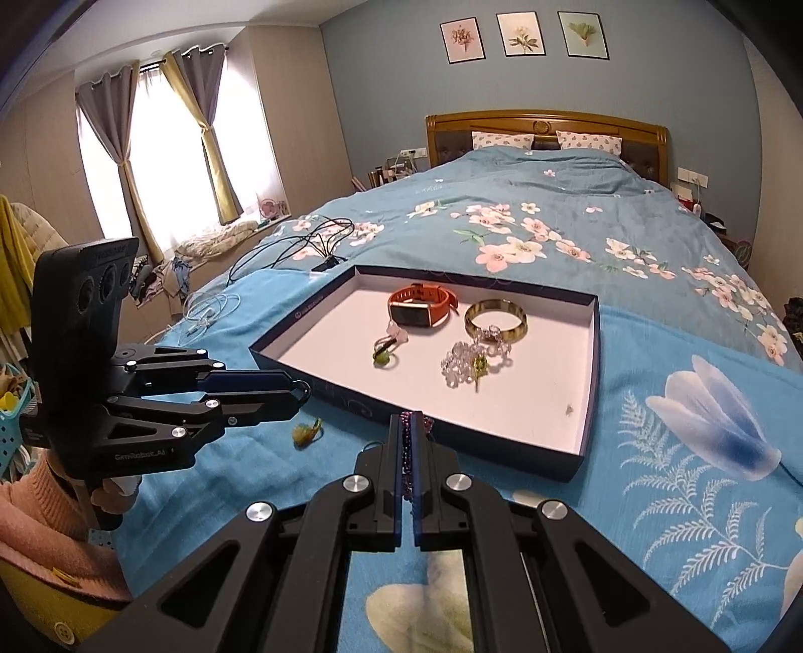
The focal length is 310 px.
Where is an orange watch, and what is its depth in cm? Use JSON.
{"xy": [419, 305], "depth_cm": 29.6}
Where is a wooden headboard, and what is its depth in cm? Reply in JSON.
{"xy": [450, 130], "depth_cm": 187.4}
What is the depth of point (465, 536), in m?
0.066
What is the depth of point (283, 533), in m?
0.064
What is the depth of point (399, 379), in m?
0.260
